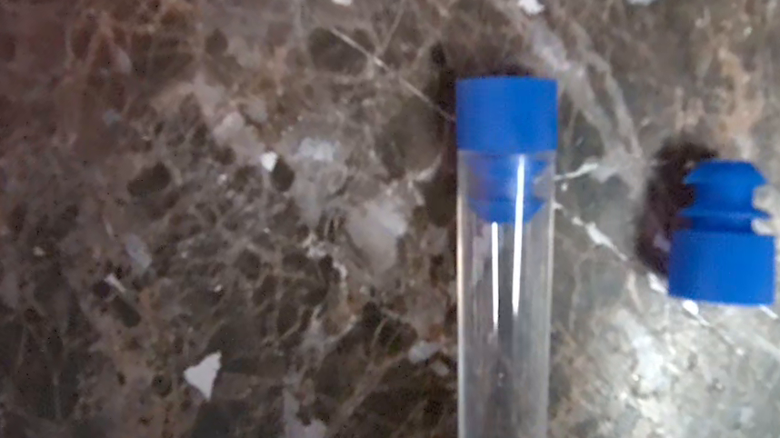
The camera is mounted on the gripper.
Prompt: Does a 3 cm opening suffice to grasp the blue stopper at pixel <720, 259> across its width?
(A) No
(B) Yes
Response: (B)

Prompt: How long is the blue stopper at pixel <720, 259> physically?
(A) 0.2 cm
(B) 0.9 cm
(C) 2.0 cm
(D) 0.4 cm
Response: (C)

